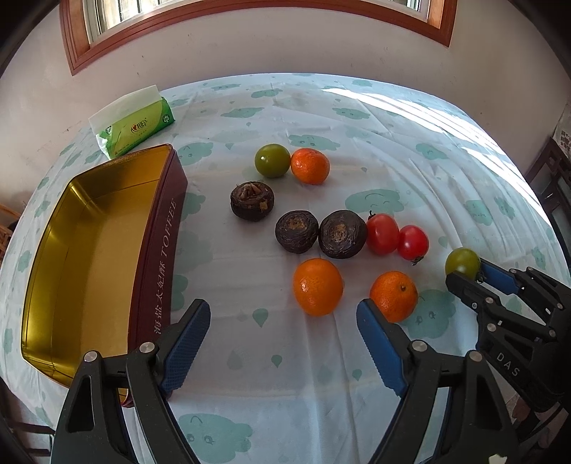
Does nudging the green tissue pack toward the right edge of the picture mean closing in on the orange @ 316,282 sideways?
(A) no
(B) yes
Answer: (B)
Suppose the green tissue pack stays put and the orange @ 316,282 gets nudged away from it. Seen from the camera, does the orange @ 316,282 slide right or left?
(A) right
(B) left
Answer: (A)
